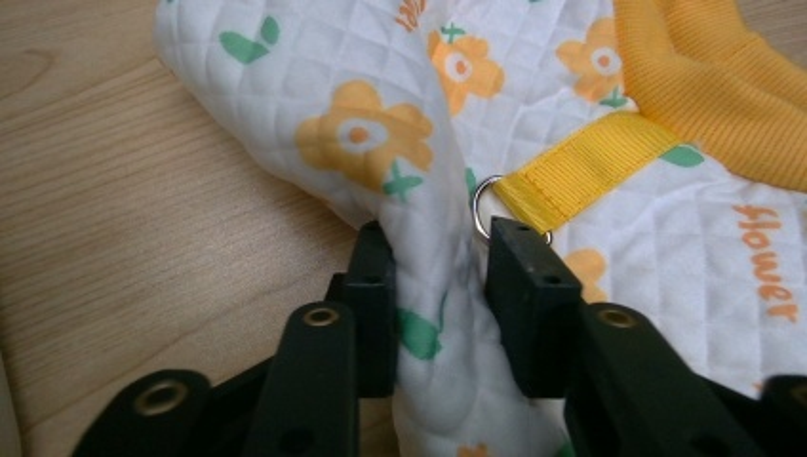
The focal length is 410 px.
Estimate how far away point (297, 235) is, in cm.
11.4
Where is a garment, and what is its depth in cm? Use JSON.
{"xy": [364, 134], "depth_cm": 8.1}
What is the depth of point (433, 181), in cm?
8.2
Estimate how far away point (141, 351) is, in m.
0.100
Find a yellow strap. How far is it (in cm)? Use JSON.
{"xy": [583, 160], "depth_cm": 11.9}
